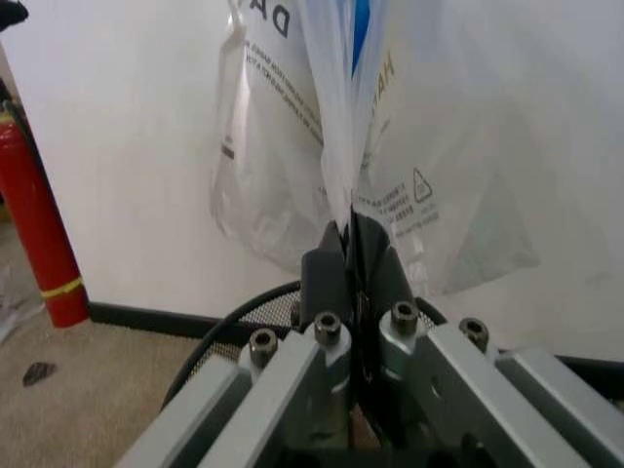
Q1. Which has the lower depth value, pixel (x=537, y=192) or pixel (x=117, y=252)?
a: pixel (x=537, y=192) b: pixel (x=117, y=252)
A1. a

Q2. Tell me the distance from the viewpoint to pixel (x=142, y=412).
a: 61 centimeters b: 132 centimeters
A2. a

Q3. Does pixel (x=94, y=253) lie farther from the camera than pixel (x=519, y=57)?
a: Yes b: No
A3. a

Q4. For this image, determine the depth of pixel (x=73, y=245).
a: 40 centimeters b: 82 centimeters c: 19 centimeters d: 9 centimeters
A4. b

Q5. Range to pixel (x=18, y=198)?
a: 79 centimeters b: 39 centimeters c: 161 centimeters
A5. a

Q6. I need the actual distance from pixel (x=117, y=252) to pixel (x=519, y=57), not the on-screen one.
a: 85 centimeters b: 135 centimeters
A6. a

Q7. Distance from pixel (x=537, y=192) to pixel (x=94, y=253)?
a: 219 centimeters b: 332 centimeters c: 144 centimeters d: 95 centimeters
A7. d

